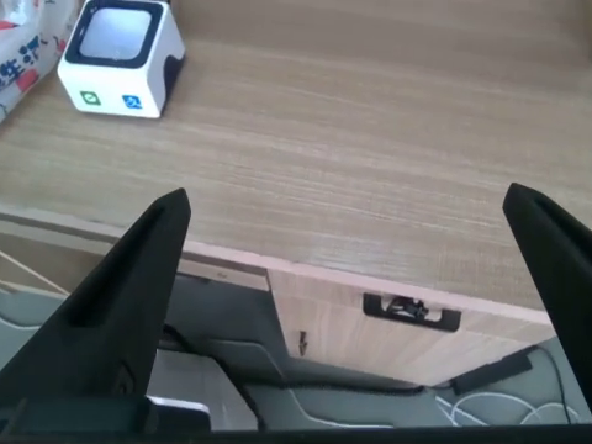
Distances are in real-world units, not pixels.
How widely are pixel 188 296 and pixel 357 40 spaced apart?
0.82m

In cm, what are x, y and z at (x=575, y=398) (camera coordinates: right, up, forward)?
(70.2, -44.5, 98.1)

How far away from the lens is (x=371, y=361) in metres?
0.75

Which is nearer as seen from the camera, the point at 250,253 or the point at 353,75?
the point at 250,253

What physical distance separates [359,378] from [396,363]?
31.1 cm

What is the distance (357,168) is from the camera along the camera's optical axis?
41.4 centimetres

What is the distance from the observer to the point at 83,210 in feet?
1.28

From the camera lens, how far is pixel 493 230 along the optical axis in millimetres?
378

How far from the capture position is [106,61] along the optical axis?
410 millimetres

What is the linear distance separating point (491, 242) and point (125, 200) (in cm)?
35.1

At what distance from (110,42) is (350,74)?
0.27 metres

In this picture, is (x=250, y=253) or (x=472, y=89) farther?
(x=472, y=89)

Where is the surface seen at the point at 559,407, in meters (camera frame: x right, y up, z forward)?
(0.651, -0.460, 0.967)

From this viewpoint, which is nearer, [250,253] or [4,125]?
[250,253]

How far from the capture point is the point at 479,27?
534 millimetres

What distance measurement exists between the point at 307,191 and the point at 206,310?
778 mm

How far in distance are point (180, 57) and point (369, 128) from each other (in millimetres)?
239

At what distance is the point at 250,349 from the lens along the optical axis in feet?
3.40

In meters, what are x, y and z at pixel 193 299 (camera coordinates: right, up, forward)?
(-0.276, -0.206, 1.105)

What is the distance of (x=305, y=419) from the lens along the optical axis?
959 mm

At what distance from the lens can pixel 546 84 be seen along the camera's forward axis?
1.558 ft
